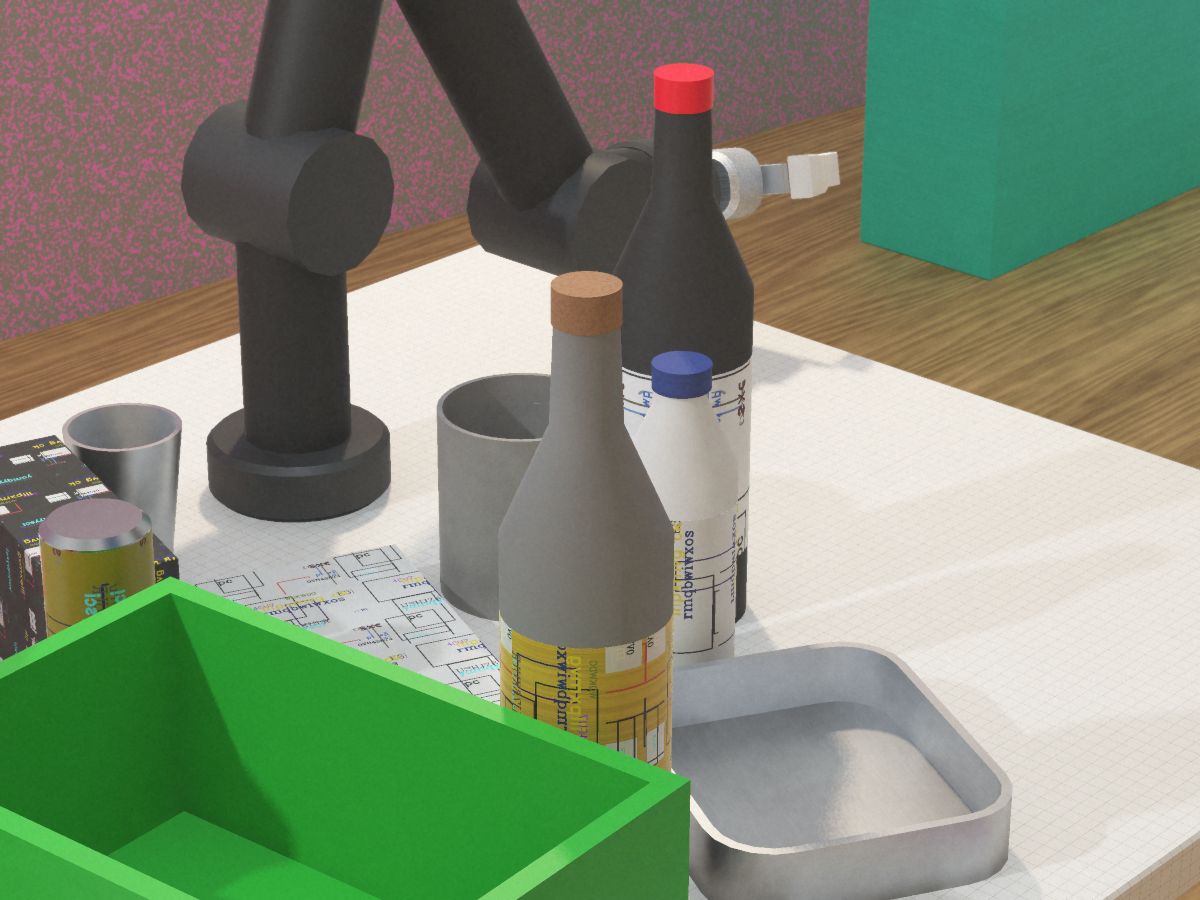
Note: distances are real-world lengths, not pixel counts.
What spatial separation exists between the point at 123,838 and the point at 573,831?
0.823ft

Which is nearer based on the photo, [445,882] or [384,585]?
[445,882]

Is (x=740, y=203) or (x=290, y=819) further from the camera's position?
(x=740, y=203)

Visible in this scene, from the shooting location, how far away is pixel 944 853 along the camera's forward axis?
4.539 ft

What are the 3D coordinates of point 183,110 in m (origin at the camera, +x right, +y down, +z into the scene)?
(-0.598, -0.487, 4.355)

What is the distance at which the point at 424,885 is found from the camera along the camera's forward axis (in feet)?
4.448

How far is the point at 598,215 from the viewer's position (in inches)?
70.72

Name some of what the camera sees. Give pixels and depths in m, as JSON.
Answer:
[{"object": "tray", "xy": [831, 779], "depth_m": 1.475}]

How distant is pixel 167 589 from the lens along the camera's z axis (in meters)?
1.402

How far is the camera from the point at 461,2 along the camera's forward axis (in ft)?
5.620

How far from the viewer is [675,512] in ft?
4.908

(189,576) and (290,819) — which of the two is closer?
(290,819)

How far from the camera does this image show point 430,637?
1572 mm

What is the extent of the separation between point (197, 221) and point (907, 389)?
47.6 cm

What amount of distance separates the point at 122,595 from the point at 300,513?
1.020ft

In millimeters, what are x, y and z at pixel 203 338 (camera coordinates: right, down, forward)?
(-561, -158, 4291)

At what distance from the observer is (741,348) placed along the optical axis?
1562 mm

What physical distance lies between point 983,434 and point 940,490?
8.7 cm
